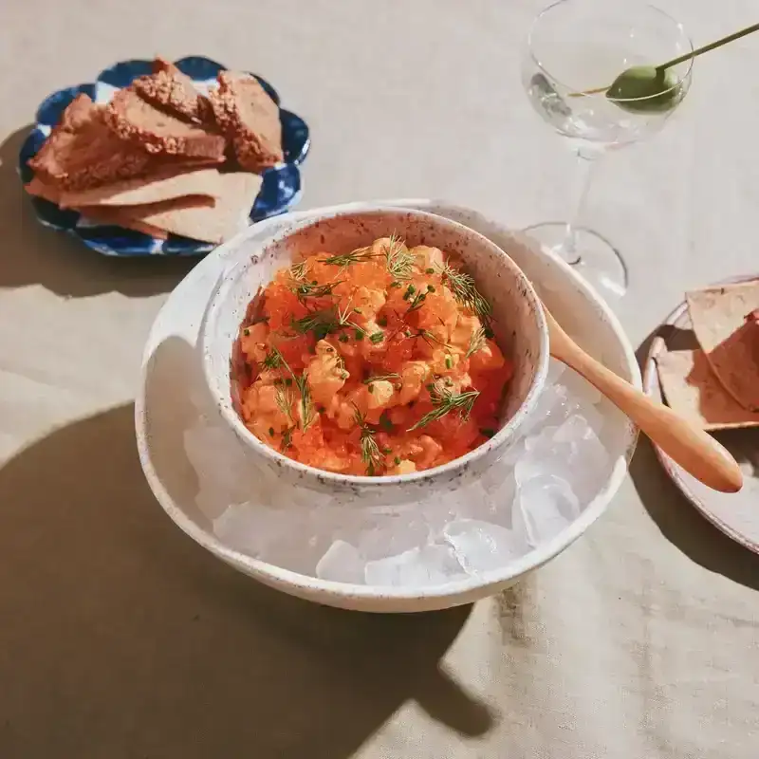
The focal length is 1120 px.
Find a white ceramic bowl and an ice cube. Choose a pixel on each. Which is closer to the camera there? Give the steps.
White ceramic bowl: pixel (347, 238), depth ≈ 48.4 cm
Ice cube: pixel (415, 567), depth ≈ 42.8 cm
Comparison: 42.8 < 48.4
Closer to the camera: ice cube
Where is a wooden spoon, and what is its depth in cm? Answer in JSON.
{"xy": [653, 417], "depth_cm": 43.7}
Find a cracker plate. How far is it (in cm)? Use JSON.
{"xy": [138, 241], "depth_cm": 59.4}
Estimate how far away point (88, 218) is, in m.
0.60
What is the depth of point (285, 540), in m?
0.44
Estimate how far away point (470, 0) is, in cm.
76.9
